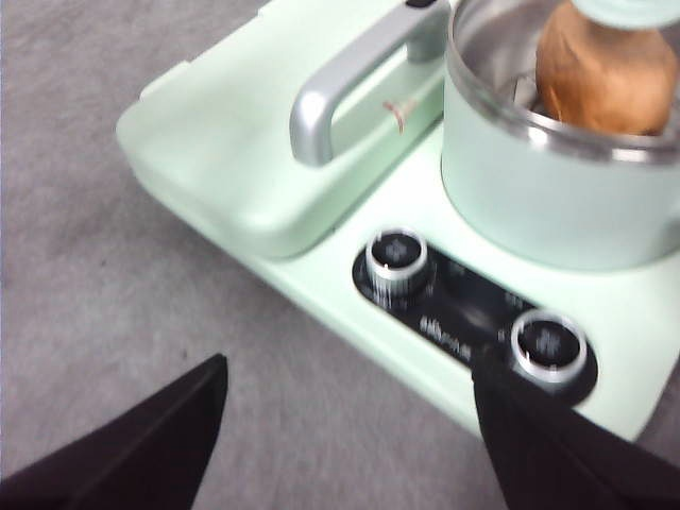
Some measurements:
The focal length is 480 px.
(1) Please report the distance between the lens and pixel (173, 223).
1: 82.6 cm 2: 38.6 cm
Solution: 2
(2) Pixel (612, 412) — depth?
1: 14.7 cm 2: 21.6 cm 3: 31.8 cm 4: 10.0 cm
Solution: 2
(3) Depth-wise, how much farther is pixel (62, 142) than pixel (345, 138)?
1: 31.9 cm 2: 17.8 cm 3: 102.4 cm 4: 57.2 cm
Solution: 2
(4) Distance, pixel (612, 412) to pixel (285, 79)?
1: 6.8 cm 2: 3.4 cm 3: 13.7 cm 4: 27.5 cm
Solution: 4
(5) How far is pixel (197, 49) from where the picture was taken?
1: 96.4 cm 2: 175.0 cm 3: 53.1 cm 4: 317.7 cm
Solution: 3
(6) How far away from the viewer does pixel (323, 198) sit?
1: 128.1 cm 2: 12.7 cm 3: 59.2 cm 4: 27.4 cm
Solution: 4
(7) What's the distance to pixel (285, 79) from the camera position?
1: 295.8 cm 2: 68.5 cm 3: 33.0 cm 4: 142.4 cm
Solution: 3
